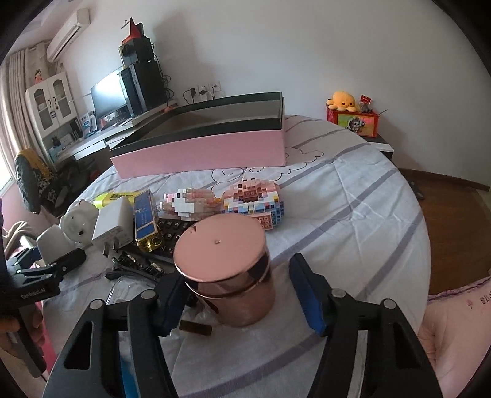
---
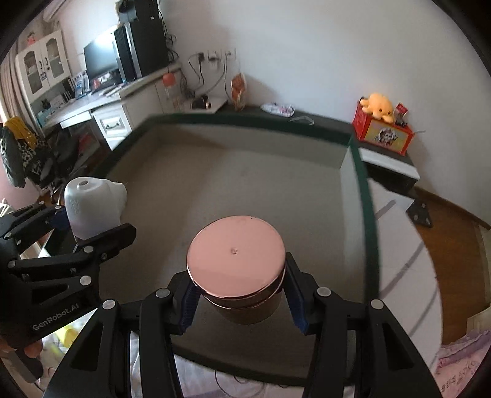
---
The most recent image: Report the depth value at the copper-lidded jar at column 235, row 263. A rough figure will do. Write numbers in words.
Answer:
nine centimetres
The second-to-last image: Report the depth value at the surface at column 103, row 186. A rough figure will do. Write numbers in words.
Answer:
twenty-eight centimetres
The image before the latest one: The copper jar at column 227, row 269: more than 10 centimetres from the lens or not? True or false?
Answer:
false
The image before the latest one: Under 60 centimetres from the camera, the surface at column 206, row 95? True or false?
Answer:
false
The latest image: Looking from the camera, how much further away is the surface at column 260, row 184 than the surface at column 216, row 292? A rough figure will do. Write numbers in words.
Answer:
thirteen centimetres
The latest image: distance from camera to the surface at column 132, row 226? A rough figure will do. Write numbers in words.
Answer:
thirteen centimetres
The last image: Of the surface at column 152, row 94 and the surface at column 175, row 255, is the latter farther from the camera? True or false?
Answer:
false
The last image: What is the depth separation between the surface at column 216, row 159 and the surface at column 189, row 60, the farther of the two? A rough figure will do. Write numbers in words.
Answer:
sixty-three centimetres
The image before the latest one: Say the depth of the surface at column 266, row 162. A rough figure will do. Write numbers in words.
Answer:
twenty-two centimetres
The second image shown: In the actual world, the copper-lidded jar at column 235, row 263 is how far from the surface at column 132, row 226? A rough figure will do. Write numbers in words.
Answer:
nine centimetres
